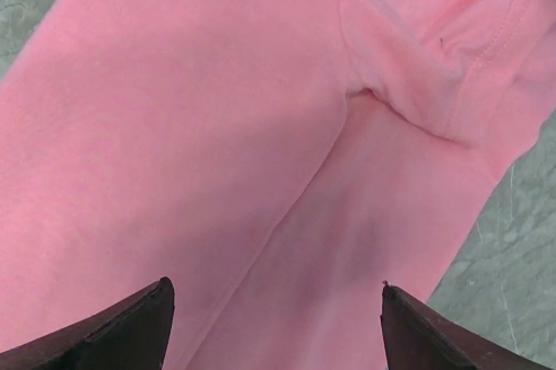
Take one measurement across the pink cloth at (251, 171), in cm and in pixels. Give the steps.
Physical size ≈ 21.1 cm
Edge pixels: (37, 30), (431, 291)
Size in the image = √((431 - 37)² + (291 - 30)²) = 473 px
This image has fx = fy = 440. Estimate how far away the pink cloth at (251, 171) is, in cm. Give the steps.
Distance = focal length × physical size / size in the image = 440 × 21.1 / 473 = 19.6 cm
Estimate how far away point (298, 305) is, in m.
0.210
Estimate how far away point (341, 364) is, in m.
0.222
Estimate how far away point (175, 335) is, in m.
0.192
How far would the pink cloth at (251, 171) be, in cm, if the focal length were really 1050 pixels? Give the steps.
Distance = focal length × physical size / size in the image = 1050 × 21.1 / 473 = 46.8 cm
